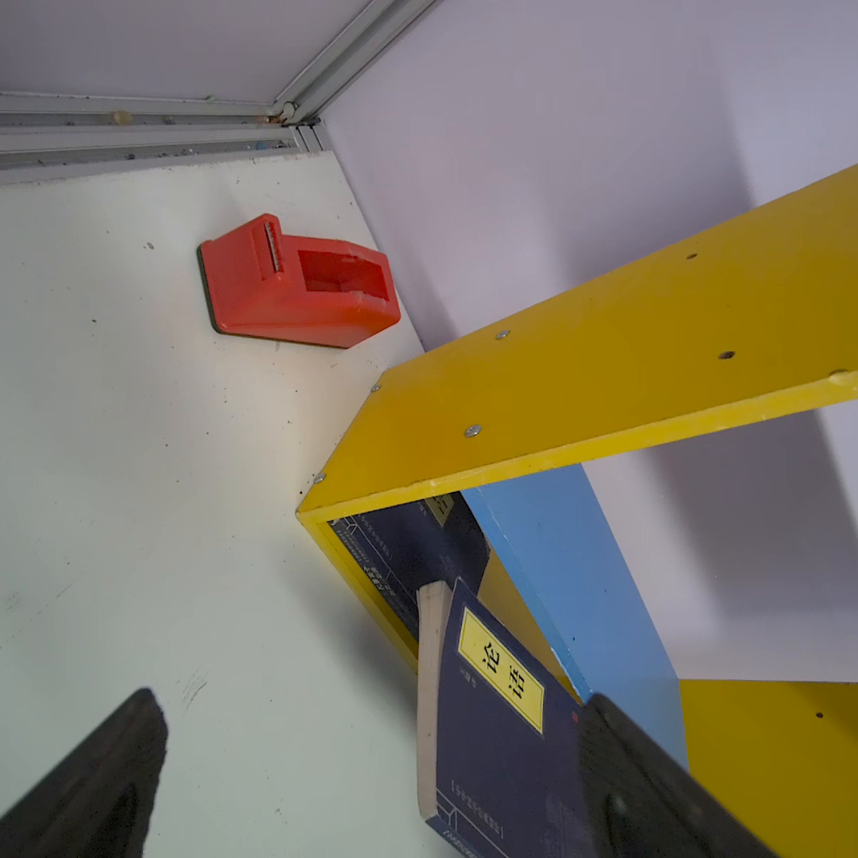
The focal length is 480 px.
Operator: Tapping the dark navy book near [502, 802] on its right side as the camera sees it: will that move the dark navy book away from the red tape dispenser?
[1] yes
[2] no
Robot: 2
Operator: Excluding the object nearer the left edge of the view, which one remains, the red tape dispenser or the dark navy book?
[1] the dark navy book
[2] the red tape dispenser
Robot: 1
